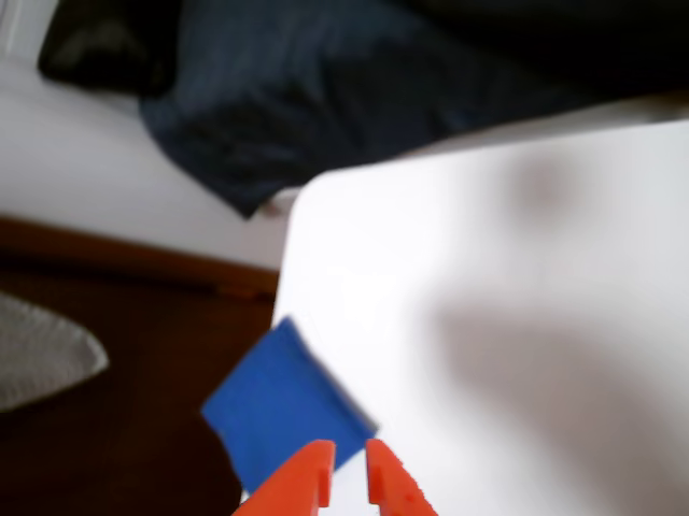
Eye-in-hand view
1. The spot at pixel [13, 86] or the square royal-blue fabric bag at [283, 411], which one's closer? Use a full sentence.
Of the square royal-blue fabric bag at [283, 411] and the spot at pixel [13, 86], nearest the camera position is the square royal-blue fabric bag at [283, 411].
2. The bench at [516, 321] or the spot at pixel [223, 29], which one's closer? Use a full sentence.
Of the spot at pixel [223, 29] and the bench at [516, 321], nearest the camera position is the bench at [516, 321].
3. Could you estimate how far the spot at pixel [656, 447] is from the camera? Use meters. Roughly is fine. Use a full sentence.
From the lens, the spot at pixel [656, 447] is about 0.13 m away.
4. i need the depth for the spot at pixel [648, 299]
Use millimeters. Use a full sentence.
From the lens, the spot at pixel [648, 299] is about 140 mm away.
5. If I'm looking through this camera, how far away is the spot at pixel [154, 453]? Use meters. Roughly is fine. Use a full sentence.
The distance between the lens and the spot at pixel [154, 453] is 0.50 m.
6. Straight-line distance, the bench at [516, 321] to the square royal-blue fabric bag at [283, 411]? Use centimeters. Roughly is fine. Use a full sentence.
The estimated distance from the square royal-blue fabric bag at [283, 411] to the bench at [516, 321] is 14 cm.
